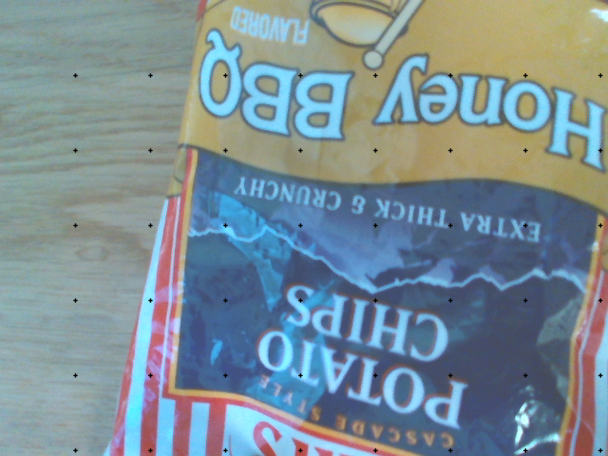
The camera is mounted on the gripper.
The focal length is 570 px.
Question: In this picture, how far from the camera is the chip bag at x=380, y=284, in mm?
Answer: 124

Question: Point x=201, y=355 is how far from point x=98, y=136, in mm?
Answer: 78

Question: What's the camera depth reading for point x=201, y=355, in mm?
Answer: 130

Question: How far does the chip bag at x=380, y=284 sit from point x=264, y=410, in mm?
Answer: 38

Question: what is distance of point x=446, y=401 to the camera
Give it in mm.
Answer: 123

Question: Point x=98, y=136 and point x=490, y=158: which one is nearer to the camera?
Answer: point x=490, y=158

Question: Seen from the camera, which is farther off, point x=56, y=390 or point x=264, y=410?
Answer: point x=56, y=390

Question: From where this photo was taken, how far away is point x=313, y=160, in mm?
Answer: 125

